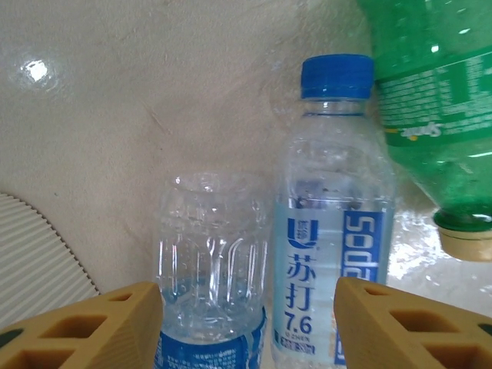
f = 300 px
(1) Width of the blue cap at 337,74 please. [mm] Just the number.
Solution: 17
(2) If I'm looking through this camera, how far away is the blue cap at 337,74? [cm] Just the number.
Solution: 13
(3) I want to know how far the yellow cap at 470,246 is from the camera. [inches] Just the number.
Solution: 5
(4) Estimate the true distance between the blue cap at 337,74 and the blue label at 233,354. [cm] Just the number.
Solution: 14
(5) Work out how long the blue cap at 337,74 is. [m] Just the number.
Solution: 0.03
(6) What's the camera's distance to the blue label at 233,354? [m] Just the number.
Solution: 0.15
